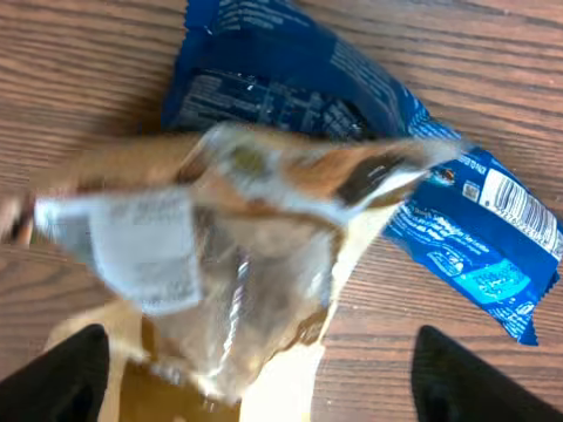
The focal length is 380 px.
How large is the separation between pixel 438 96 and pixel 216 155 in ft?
0.323

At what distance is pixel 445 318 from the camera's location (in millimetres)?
211

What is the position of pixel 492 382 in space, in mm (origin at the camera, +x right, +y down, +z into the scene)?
(36, 29, 67)

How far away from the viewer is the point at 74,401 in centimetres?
7.6

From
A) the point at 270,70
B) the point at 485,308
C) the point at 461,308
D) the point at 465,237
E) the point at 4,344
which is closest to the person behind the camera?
the point at 270,70

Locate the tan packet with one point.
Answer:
(230, 270)

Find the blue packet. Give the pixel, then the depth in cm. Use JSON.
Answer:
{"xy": [466, 223], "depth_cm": 14.2}

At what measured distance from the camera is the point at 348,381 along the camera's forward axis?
0.239 metres

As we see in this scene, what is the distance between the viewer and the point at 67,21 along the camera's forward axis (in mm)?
148

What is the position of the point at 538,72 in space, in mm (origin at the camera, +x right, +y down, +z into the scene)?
(98, -53, 152)

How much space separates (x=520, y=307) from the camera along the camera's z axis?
0.516 ft

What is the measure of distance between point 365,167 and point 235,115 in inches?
1.80

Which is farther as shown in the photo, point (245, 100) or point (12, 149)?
point (12, 149)

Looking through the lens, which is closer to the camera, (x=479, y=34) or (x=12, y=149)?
(x=479, y=34)

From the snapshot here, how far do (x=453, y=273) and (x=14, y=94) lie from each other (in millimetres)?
204

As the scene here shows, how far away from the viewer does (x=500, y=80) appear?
15.3 centimetres

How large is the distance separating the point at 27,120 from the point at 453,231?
0.187 m

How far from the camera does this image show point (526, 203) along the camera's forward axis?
0.494 feet

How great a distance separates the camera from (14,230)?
19.6 centimetres
